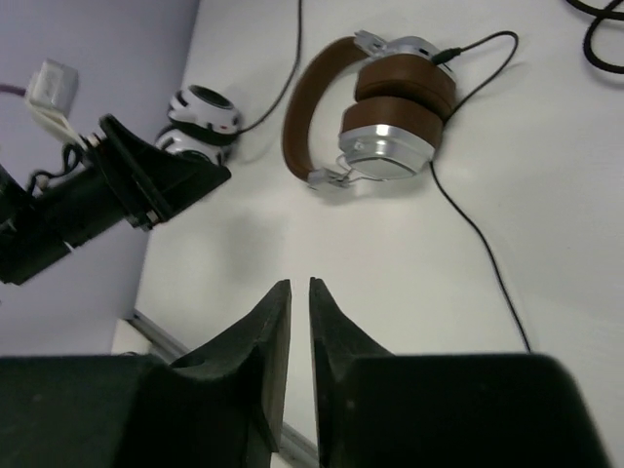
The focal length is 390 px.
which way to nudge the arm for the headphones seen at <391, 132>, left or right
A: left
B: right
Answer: B
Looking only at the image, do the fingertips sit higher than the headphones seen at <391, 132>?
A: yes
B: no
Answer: B
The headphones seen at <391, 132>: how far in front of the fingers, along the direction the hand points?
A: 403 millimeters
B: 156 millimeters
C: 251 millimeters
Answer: B
